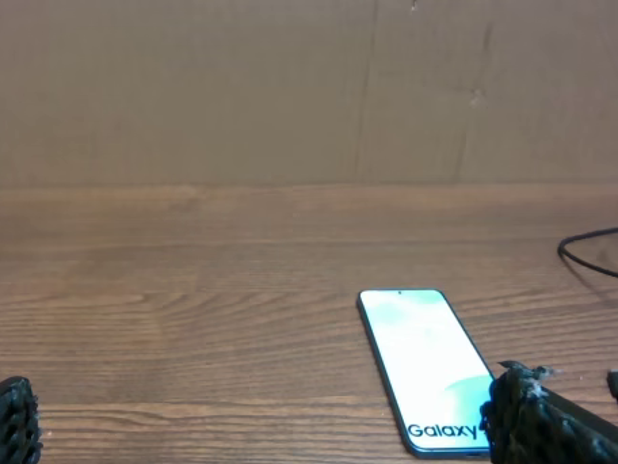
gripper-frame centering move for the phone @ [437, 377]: 0.129 metres right; 0.144 metres down.
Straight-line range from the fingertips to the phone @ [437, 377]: 0.253 metres.
